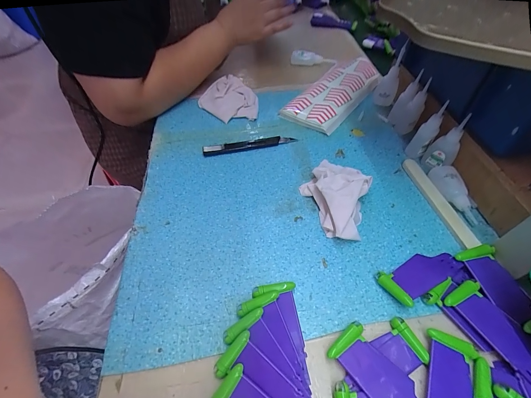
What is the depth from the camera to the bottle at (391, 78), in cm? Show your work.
Edges: (408, 39), (379, 106)
Actual size across the view ≈ 12.4 cm
Size in the image = √((408 - 379)² + (106 - 39)²) = 73 px
Focal length ≈ 270 px
Depth = focal length · actual size / size in the image = 270 · 12.4 / 73 = 45.9 cm
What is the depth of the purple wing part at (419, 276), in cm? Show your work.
Edges: (392, 296), (448, 253)
Actual size across the view ≈ 7.5 cm
Size in the image = √((448 - 392)² + (296 - 253)²) = 71 px
Depth = focal length · actual size / size in the image = 270 · 7.5 / 71 = 28.5 cm
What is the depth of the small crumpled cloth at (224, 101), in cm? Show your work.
Edges: (197, 100), (258, 100)
Actual size across the view ≈ 11.2 cm
Size in the image = 258 - 197 = 61 px
Depth = focal length · actual size / size in the image = 270 · 11.2 / 61 = 49.6 cm
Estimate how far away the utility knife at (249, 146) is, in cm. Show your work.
Edges: (202, 151), (296, 138)
Actual size across the view ≈ 15.0 cm
Size in the image = √((296 - 202)² + (151 - 138)²) = 95 px
Depth = focal length · actual size / size in the image = 270 · 15.0 / 95 = 42.6 cm
